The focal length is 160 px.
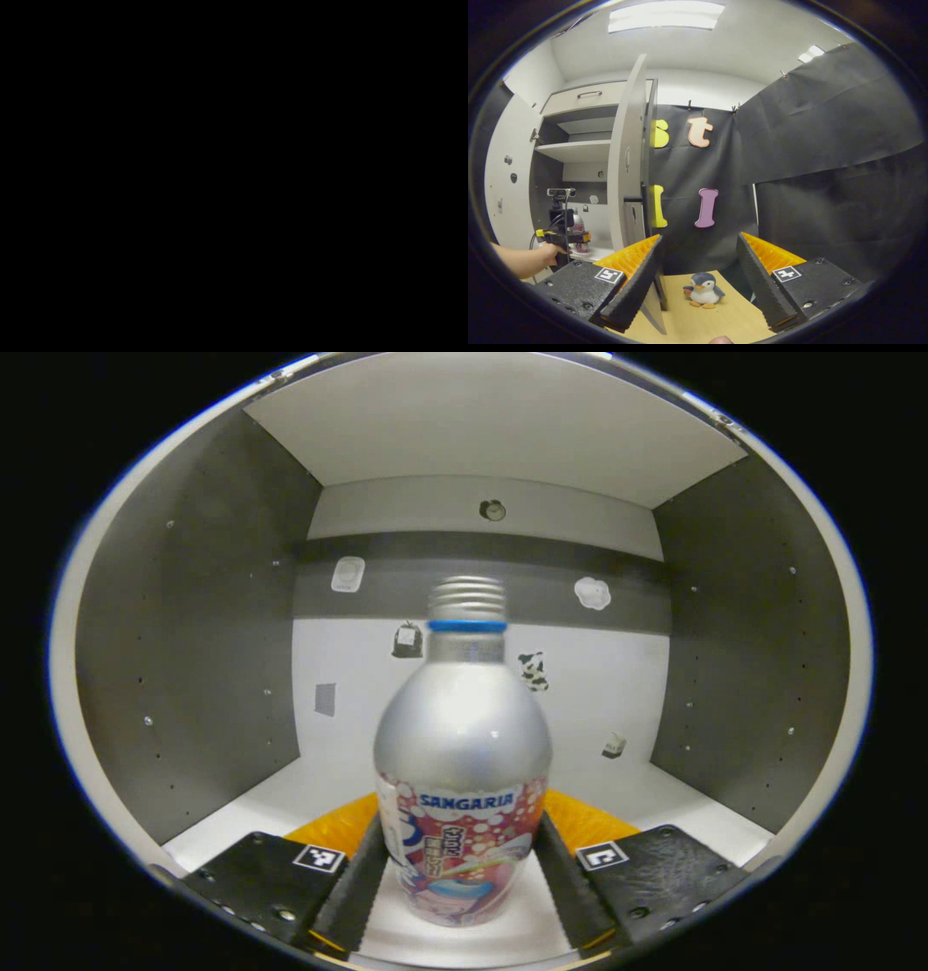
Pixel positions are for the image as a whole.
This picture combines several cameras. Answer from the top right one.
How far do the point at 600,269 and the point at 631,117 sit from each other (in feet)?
0.85

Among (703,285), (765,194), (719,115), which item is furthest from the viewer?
(719,115)

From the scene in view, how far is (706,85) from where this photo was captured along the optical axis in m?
1.70

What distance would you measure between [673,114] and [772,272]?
1178 millimetres

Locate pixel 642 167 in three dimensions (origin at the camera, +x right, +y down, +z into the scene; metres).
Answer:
(-0.162, -0.014, 0.427)

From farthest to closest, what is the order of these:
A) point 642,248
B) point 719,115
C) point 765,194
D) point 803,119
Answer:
point 719,115 > point 765,194 > point 803,119 > point 642,248

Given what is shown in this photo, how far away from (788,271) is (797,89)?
2.955 ft

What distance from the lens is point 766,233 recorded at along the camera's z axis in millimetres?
789

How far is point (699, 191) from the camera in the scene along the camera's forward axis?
983 mm

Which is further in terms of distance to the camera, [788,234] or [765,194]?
[765,194]

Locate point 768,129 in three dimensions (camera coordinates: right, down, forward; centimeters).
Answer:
(41.2, -27.9, 79.8)

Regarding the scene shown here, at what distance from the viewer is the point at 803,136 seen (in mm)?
576

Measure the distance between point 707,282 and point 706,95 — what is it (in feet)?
6.36

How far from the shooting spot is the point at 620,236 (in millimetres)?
161

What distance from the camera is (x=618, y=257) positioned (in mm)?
90

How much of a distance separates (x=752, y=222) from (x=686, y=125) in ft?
2.98

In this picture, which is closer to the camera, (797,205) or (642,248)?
(642,248)

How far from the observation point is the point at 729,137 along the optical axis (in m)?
1.10

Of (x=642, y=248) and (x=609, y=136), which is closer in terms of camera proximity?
(x=642, y=248)

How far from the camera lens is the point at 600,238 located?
56.0cm

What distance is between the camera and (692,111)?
112.7 centimetres

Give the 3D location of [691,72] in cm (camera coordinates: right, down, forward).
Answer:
(-8.7, -158.7, 172.5)

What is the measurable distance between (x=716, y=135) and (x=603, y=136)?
0.77m
